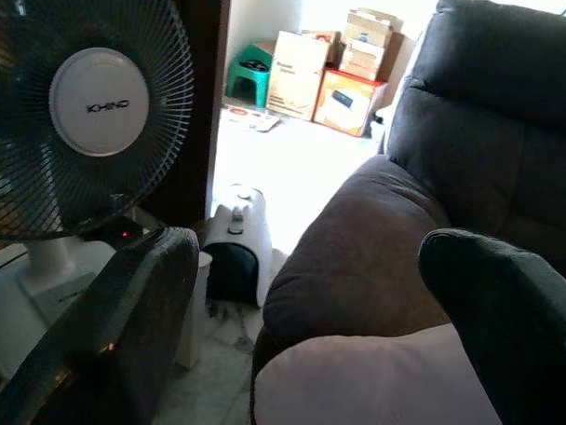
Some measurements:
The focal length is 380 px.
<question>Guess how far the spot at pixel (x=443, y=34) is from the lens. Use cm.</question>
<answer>81.9 cm</answer>
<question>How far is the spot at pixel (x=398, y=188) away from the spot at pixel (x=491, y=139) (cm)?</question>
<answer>23.6 cm</answer>
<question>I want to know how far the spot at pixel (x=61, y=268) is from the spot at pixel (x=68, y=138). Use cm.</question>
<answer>37.9 cm</answer>
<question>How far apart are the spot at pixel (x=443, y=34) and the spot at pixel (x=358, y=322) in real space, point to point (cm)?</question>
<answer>69.6 cm</answer>
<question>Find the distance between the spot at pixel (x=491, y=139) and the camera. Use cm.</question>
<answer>81.5 cm</answer>
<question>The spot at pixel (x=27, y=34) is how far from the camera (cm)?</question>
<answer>34.6 cm</answer>
